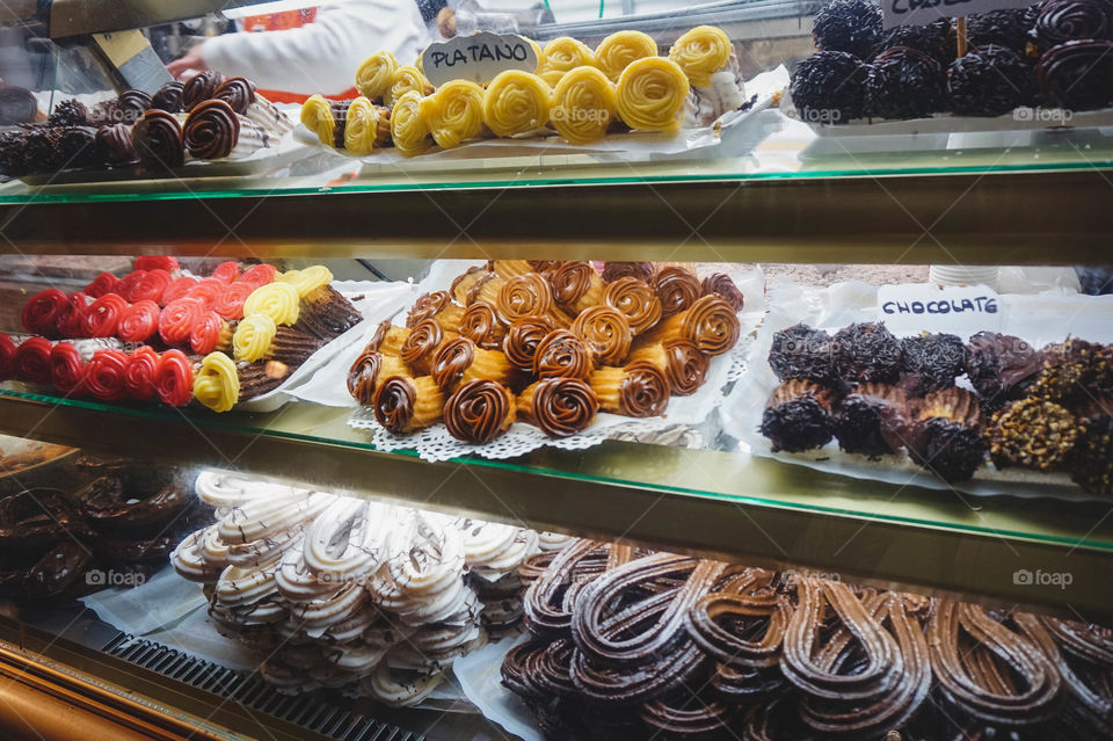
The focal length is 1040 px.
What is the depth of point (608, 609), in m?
0.79
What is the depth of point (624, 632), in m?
0.78
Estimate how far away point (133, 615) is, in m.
1.02
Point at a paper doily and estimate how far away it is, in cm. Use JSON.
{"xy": [584, 440], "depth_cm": 70.4}
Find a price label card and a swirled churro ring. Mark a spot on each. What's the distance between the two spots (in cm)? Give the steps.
Price label card: at (939, 309), depth ≈ 72.0 cm
Swirled churro ring: at (638, 629), depth ≈ 78.1 cm
Gap across the image ≈ 31.3 cm
Depth gap = 78.1 − 72.0 = 6.1 cm
Distance = √(gap across the image² + depth gap²) = √(31.3² + 6.1²) = 31.9 cm
